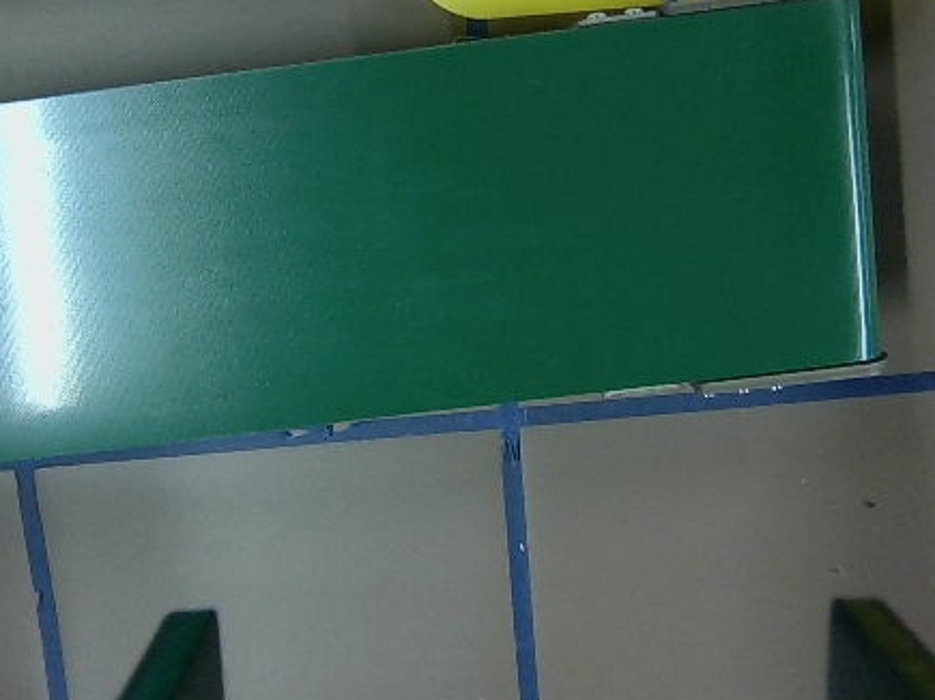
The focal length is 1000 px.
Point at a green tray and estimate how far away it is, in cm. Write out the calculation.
Location: (600, 209)
Edges: (284, 67), (325, 421)
Apparent size = √((325 - 284)² + (421 - 67)²) = 356 px
Physical size ≈ 14.8 cm
Depth = focal length × physical size / apparent size = 1000 × 14.8 / 356 = 41.6 cm
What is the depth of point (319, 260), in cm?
41.4
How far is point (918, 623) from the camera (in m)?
0.516
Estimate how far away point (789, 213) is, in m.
0.408
